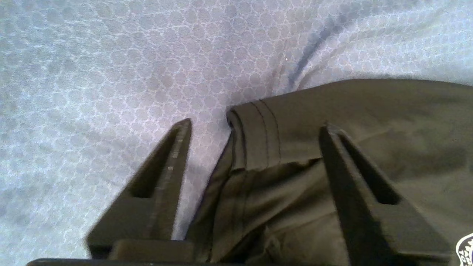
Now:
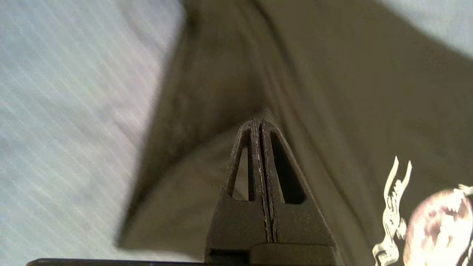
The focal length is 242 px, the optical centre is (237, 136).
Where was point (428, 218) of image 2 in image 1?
out of view
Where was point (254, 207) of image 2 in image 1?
on the gripper
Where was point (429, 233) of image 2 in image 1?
out of view
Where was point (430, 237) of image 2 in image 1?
out of view
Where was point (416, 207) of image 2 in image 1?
out of view
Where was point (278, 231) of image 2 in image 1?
on the gripper
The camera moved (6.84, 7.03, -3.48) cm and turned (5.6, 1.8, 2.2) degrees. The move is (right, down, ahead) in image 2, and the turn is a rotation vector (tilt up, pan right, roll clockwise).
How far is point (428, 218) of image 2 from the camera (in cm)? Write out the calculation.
In image 1: out of view, so can't triangulate
Depth by eye ~ 29.5 cm
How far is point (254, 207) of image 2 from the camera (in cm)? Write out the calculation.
In image 1: it moves with the camera, so can't triangulate
Depth by eye ~ 8.0 cm
